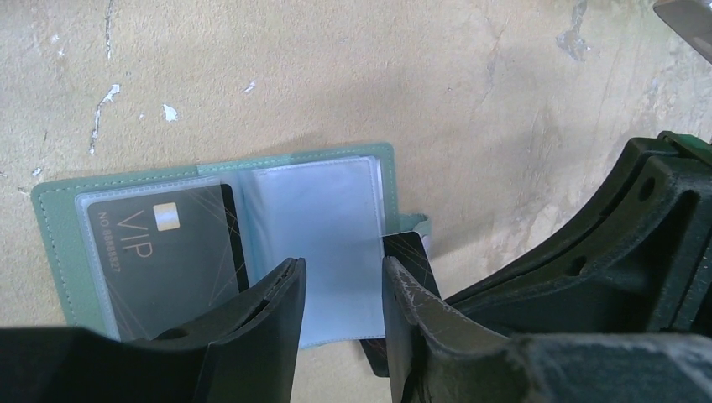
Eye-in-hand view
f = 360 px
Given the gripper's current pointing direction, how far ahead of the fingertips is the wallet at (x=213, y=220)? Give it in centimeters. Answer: 2.0
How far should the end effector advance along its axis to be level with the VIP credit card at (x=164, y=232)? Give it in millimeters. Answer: 11
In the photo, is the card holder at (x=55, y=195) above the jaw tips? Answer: yes
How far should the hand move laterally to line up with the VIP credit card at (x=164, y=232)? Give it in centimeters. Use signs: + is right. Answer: -7.4
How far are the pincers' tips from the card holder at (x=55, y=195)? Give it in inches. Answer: 4.5
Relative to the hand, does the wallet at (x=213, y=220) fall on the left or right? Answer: left
